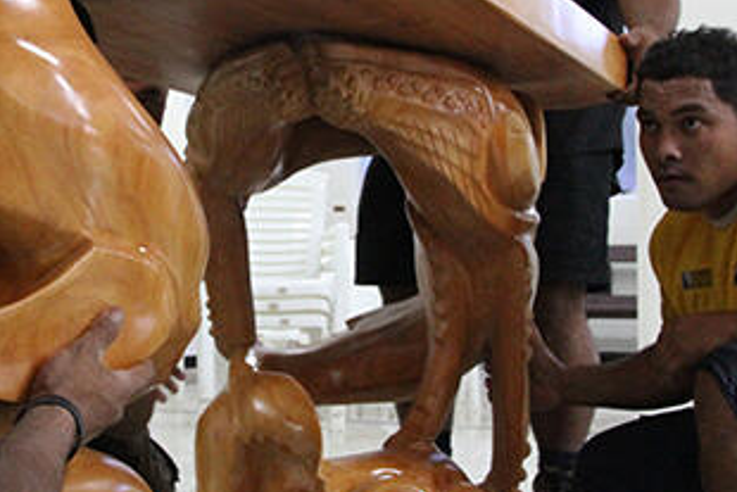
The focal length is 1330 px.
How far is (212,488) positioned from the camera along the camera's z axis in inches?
70.7

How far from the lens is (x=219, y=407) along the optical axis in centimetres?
178

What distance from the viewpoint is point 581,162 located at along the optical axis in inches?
95.0

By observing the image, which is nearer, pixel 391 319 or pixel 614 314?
pixel 391 319

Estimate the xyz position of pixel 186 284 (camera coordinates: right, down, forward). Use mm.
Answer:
(-146, 30, 1055)

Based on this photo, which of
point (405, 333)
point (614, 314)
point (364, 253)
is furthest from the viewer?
point (614, 314)

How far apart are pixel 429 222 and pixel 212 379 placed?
3.47 m

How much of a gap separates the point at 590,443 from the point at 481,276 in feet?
1.02

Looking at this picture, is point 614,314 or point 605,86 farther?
point 614,314

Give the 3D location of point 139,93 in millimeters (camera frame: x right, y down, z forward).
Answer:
(-351, -233, 2008)

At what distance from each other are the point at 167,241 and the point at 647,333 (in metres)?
3.01

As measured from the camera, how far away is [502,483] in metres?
1.96

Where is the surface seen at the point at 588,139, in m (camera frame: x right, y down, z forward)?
(0.39, -0.19, 2.42)

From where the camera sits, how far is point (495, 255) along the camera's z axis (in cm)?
185

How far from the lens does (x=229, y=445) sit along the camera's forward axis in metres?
1.76

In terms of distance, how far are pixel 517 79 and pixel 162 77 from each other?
0.51 m

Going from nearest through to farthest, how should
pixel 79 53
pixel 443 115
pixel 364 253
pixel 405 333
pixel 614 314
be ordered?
pixel 79 53, pixel 443 115, pixel 405 333, pixel 364 253, pixel 614 314

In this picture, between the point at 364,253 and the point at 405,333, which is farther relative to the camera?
the point at 364,253

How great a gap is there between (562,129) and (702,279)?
0.59 meters

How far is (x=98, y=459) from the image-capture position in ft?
3.37

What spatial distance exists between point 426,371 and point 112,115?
101 centimetres

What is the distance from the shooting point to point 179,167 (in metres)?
1.04

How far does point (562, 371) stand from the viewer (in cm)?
202
